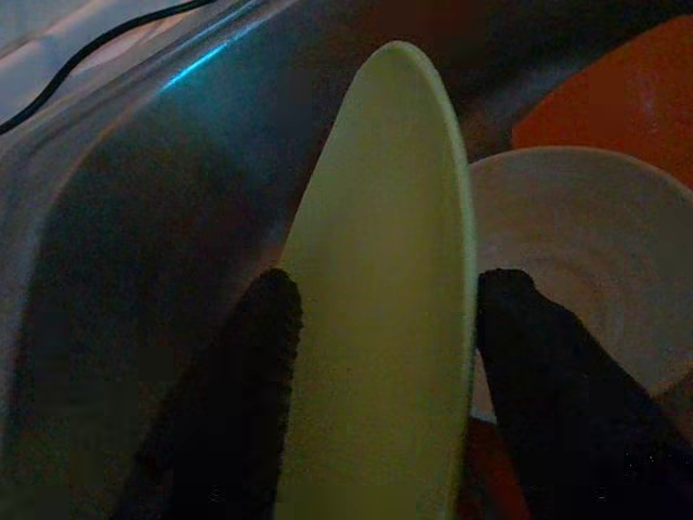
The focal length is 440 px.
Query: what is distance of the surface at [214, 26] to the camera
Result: about 0.284 m
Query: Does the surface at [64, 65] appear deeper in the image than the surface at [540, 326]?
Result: yes
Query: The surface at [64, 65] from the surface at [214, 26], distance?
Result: about 0.128 m
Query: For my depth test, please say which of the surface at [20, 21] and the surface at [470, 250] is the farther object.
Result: the surface at [20, 21]
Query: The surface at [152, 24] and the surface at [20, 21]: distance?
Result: about 0.087 m
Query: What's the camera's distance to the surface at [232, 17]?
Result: about 0.284 m
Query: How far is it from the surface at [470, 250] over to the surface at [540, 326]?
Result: about 0.023 m
